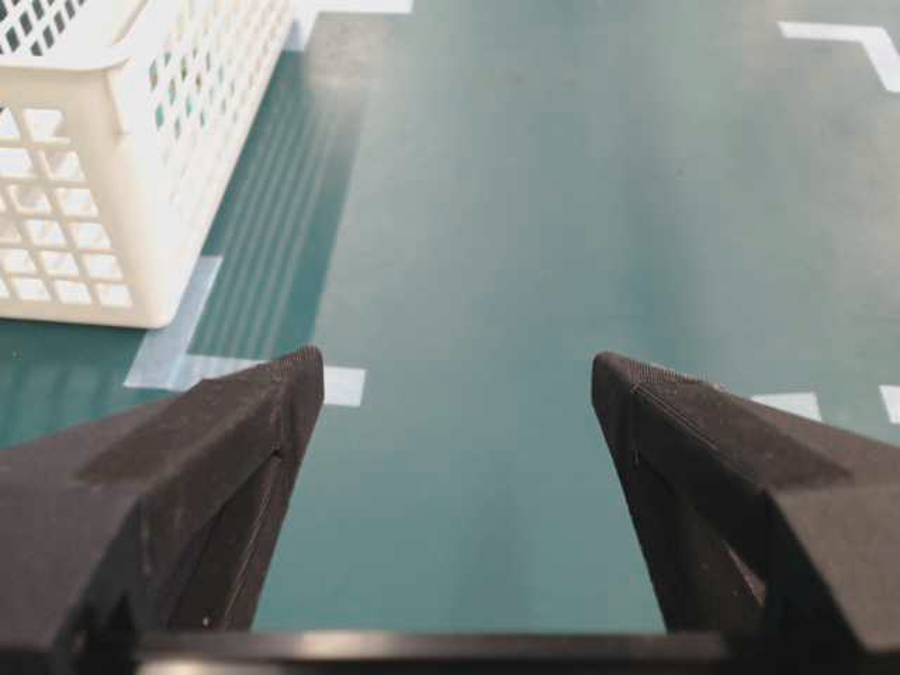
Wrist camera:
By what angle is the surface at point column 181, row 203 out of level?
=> 88 deg.
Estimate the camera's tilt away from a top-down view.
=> 43 deg.
